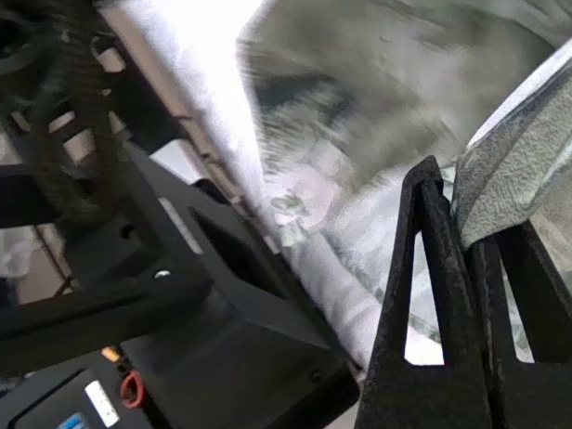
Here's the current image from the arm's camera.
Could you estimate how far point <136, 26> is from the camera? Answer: About 762 mm
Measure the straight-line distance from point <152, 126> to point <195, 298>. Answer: About 351 mm
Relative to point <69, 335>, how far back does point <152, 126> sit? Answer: About 355 mm
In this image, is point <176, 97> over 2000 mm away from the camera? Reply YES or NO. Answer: NO
